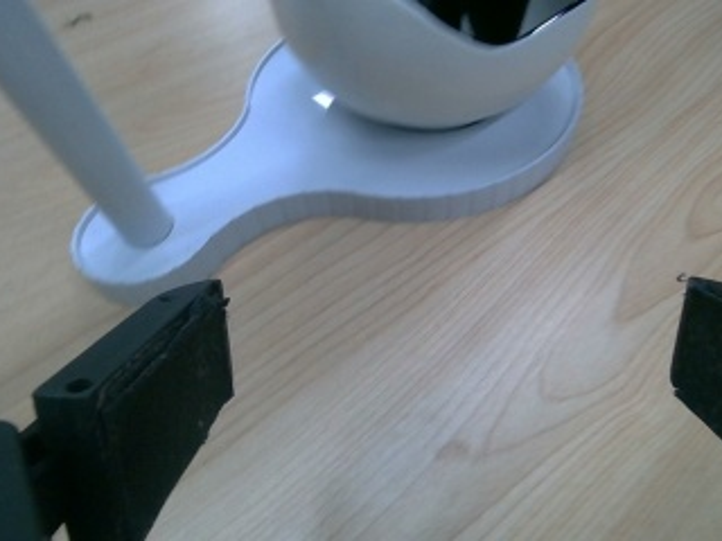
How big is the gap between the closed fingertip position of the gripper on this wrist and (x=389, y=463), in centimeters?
6.7

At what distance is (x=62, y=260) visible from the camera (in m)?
0.216

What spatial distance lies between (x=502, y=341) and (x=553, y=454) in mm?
41

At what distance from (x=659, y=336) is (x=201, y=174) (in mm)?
196

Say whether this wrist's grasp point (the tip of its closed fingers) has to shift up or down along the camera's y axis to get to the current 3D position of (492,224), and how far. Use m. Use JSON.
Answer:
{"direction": "up", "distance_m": 0.027}

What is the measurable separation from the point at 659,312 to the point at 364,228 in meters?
0.120

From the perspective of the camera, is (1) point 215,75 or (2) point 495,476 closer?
(2) point 495,476

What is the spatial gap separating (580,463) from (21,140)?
0.301 meters

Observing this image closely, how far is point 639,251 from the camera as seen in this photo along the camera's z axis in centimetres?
19.0

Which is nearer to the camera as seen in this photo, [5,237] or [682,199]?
[682,199]

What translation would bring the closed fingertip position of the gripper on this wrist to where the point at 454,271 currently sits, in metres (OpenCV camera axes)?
(0.019, -0.007, 0.081)

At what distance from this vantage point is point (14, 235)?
8.94 inches

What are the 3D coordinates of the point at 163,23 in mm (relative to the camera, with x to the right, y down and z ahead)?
(-129, -162, 329)

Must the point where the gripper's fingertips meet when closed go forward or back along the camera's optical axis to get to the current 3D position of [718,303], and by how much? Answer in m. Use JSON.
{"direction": "back", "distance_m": 0.036}

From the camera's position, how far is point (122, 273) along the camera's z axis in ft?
0.626

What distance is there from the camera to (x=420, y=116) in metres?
0.190

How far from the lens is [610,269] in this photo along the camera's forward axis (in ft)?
0.611

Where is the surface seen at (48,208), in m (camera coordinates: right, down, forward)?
(-0.143, -0.029, 0.235)

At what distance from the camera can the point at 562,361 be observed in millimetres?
166

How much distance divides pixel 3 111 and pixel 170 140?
0.106 meters

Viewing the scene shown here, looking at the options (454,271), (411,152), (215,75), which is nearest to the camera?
(454,271)

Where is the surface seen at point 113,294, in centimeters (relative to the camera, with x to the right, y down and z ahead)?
(-9.5, 0.9, 19.5)

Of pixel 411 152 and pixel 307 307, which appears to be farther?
pixel 411 152

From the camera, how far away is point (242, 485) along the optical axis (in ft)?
0.505

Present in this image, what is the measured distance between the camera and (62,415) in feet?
0.198

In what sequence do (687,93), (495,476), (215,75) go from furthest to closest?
(215,75) > (687,93) > (495,476)

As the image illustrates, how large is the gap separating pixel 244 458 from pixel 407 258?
0.095 meters
